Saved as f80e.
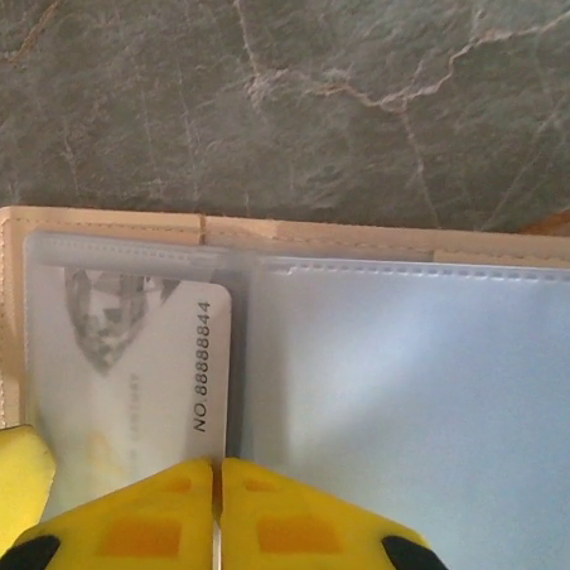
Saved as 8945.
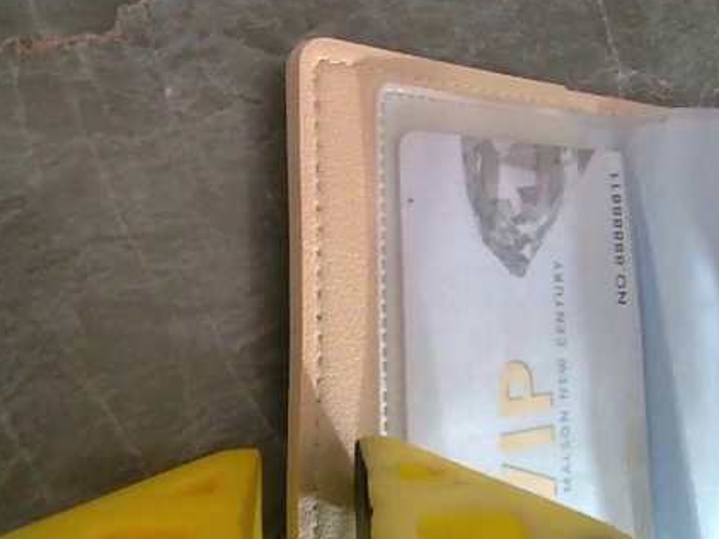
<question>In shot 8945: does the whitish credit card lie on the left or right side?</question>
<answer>right</answer>
